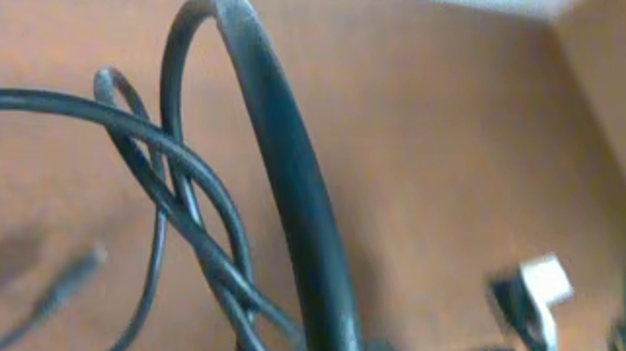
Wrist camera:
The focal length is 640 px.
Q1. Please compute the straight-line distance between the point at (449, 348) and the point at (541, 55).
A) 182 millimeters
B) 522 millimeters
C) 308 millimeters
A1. B) 522 millimeters

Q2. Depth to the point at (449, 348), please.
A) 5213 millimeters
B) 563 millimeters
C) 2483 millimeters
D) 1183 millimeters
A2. B) 563 millimeters

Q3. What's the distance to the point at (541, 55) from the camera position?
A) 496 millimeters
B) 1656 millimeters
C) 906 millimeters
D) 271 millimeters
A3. C) 906 millimeters

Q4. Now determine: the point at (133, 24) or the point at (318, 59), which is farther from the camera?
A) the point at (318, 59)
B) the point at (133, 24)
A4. A) the point at (318, 59)

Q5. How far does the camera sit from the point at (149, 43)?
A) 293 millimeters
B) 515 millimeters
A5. B) 515 millimeters

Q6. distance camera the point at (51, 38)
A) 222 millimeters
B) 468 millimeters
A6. B) 468 millimeters

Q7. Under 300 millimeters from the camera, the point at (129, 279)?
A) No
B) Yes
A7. A) No

